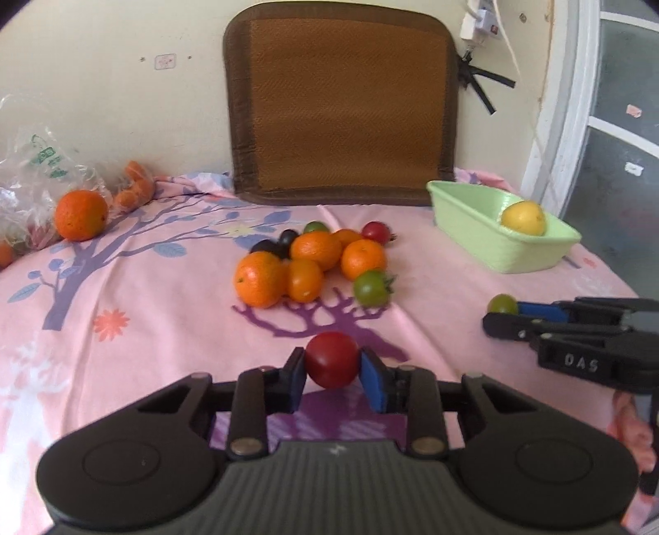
**To grasp the large orange at pixel (259, 277), what opening width is needed? Roughly is fine. Write numbers in words.**
Four centimetres

**Of the small red tomato at pixel (330, 353) and the large orange at pixel (259, 277), which one is farther from the camera?**
The large orange

